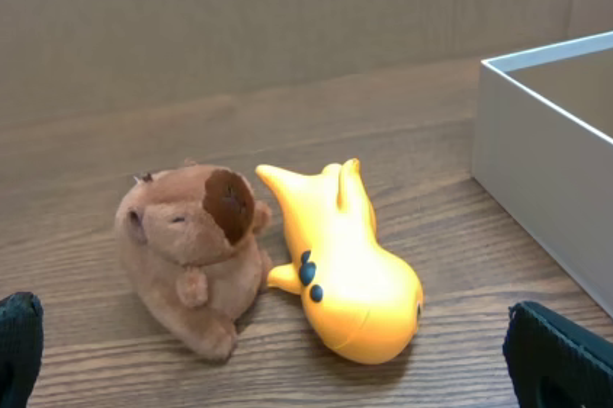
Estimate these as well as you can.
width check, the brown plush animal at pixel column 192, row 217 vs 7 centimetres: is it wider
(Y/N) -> Y
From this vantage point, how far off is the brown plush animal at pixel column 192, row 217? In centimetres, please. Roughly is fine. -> 25
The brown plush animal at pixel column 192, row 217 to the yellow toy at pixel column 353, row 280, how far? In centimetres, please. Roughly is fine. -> 9
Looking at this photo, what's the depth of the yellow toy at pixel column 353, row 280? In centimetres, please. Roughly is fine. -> 24
